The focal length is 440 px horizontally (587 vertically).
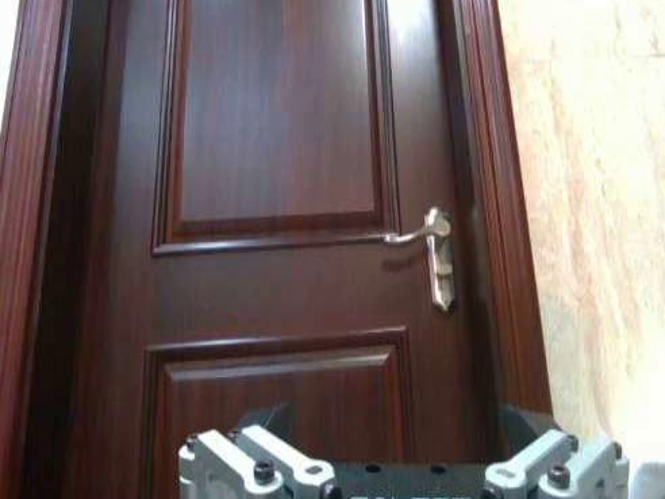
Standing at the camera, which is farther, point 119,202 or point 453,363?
point 119,202

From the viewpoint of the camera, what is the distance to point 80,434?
733 mm

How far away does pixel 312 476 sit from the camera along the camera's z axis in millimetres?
143

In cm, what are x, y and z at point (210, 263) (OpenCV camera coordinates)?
(-21.4, 1.9, 80.3)

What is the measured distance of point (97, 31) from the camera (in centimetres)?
88.4

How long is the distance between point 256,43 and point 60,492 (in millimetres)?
680

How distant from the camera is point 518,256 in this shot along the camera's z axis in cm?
66.5

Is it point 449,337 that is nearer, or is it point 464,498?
point 464,498

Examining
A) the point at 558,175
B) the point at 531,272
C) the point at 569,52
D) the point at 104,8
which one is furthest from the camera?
the point at 104,8

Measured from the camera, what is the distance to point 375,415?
72.7cm

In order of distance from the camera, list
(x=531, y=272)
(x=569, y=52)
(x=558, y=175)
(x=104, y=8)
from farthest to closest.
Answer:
(x=104, y=8) → (x=569, y=52) → (x=558, y=175) → (x=531, y=272)

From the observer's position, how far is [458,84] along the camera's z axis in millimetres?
791

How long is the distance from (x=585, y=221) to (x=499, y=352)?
0.756ft

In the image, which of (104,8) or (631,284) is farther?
(104,8)

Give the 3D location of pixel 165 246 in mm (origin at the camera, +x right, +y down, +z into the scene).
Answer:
(-295, -3, 813)

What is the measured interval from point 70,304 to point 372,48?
650 millimetres

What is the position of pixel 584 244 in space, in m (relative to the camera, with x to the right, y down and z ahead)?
(0.415, -0.007, 0.679)

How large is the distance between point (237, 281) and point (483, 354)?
0.43 meters

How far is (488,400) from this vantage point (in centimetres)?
67.5

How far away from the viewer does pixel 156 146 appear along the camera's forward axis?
862mm

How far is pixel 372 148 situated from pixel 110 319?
1.702ft

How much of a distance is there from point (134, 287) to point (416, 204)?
51.5cm

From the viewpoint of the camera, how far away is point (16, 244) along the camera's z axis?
693mm
